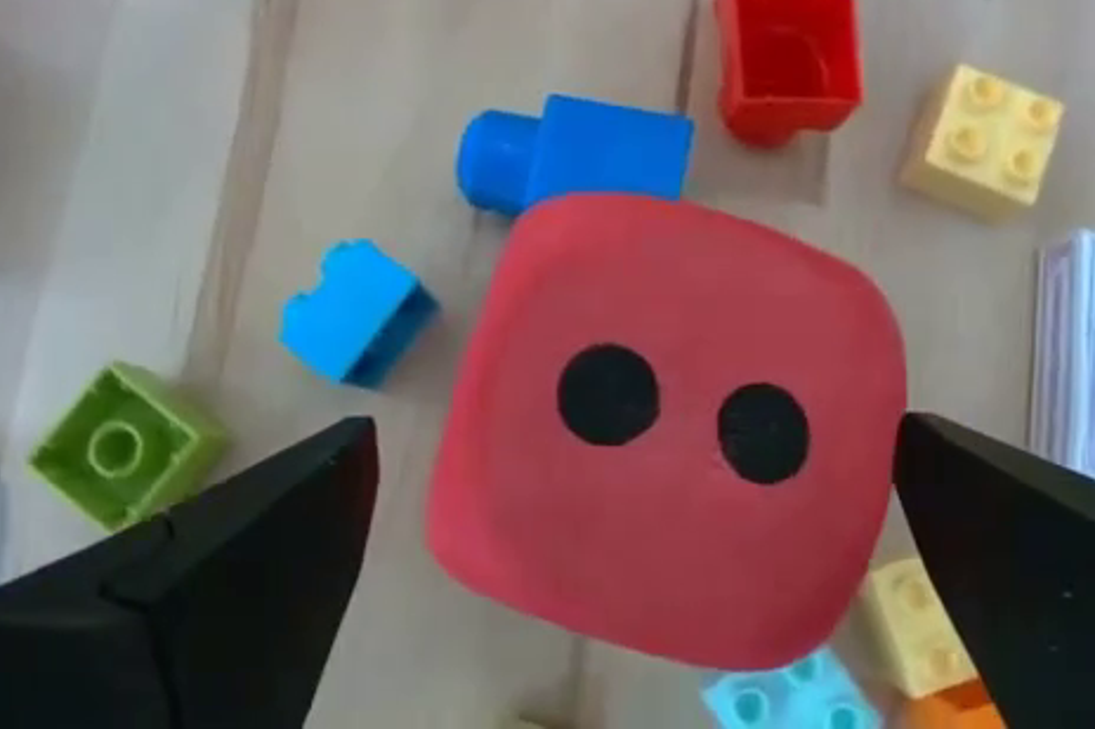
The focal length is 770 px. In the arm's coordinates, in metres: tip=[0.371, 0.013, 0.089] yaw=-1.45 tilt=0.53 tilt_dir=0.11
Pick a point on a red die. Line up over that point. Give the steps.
Red die: pixel (666, 432)
Spot straight below the gripper: (630, 445)
Error right in the picture ≈ 0.006 m
Error up in the picture ≈ 0.002 m
Picture right, in the arm's axes = (cos(yaw), sin(yaw)) = (cos(-1.45), sin(-1.45)) = (0.121, -0.993)
Picture up, in the arm's axes = (-sin(yaw), cos(yaw)) = (0.993, 0.121)
Move = error right · picture right + error up · picture up = 0.006 · (0.121, -0.993) + 0.002 · (0.993, 0.121) = (0.003, -0.006) m
Goal = tip + move = (0.371, 0.013) + (0.003, -0.006) = (0.374, 0.007) m
Distance to move = √(0.003² + (-0.006)²) = 0.007 m
Lined up already (within 0.02 m)? 0.007 < 0.02, so yes
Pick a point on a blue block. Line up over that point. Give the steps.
Blue block: pixel (572, 152)
Spot straight below the gripper: (630, 445)
Error right in the picture ≈ -0.009 m
Error up in the picture ≈ 0.073 m
Picture right, in the arm's axes = (cos(yaw), sin(yaw)) = (cos(-1.45), sin(-1.45)) = (0.121, -0.993)
Picture up, in the arm's axes = (-sin(yaw), cos(yaw)) = (0.993, 0.121)
Move = error right · picture right + error up · picture up = -0.009 · (0.121, -0.993) + 0.073 · (0.993, 0.121) = (0.071, 0.018) m
Goal = tip + move = (0.371, 0.013) + (0.071, 0.018) = (0.442, 0.031) m
Distance to move = √(0.071² + 0.018²) = 0.073 m
Lined up already (within 0.02 m)? 0.073 ≥ 0.02, so no
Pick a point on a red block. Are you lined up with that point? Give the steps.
Red block: pixel (789, 5)
Spot straight below the gripper: (630, 445)
Error right in the picture ≈ 0.046 m
Error up in the picture ≈ 0.110 m
Picture right, in the arm's axes = (cos(yaw), sin(yaw)) = (cos(-1.45), sin(-1.45)) = (0.121, -0.993)
Picture up, in the arm's axes = (-sin(yaw), cos(yaw)) = (0.993, 0.121)
Move = error right · picture right + error up · picture up = 0.046 · (0.121, -0.993) + 0.110 · (0.993, 0.121) = (0.115, -0.032) m
Goal = tip + move = (0.371, 0.013) + (0.115, -0.032) = (0.486, -0.019) m
Distance to move = √(0.115² + (-0.032)²) = 0.119 m
Lined up (within 0.02 m)? 0.119 ≥ 0.02, so no
